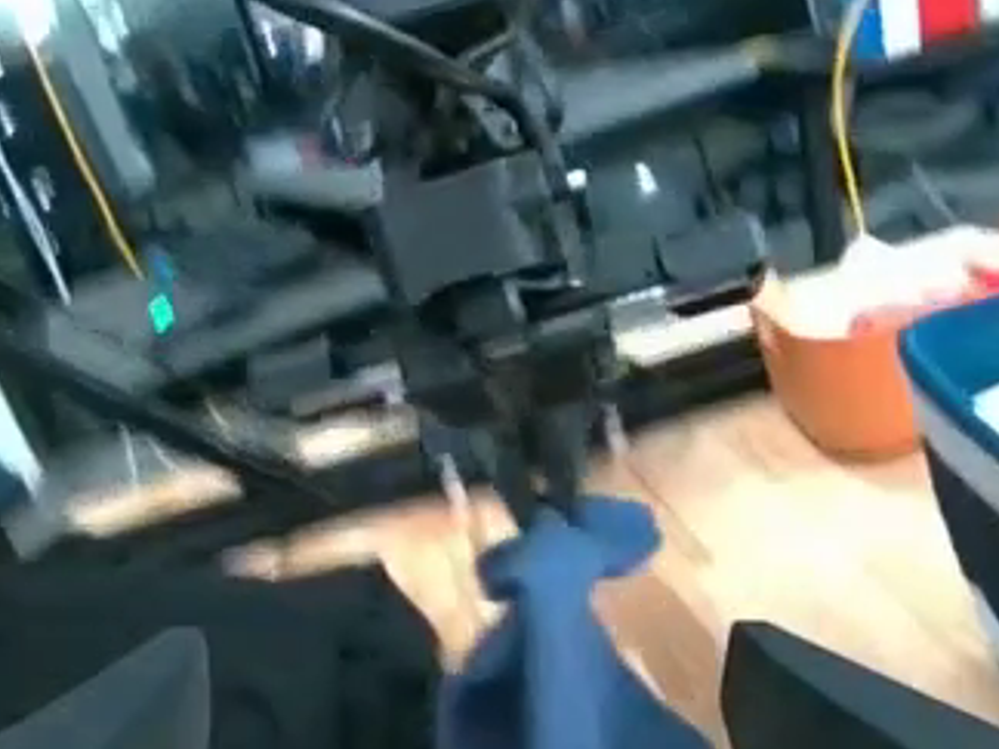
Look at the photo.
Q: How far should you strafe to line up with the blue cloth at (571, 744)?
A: 4.5 cm to the right
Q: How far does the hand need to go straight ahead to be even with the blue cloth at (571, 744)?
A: 15.9 cm
